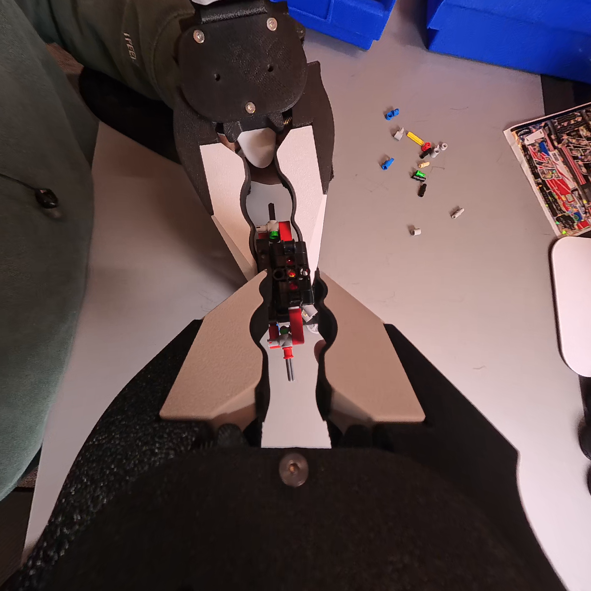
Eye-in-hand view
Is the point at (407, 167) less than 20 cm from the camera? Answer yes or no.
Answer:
no
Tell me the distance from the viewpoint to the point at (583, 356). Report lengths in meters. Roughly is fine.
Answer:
0.29 m
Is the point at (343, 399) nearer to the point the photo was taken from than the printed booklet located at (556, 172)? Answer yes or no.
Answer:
yes
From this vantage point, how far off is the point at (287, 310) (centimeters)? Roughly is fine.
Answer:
15 cm
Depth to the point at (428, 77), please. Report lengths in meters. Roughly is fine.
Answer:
0.33 m
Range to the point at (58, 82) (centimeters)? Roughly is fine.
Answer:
23 cm
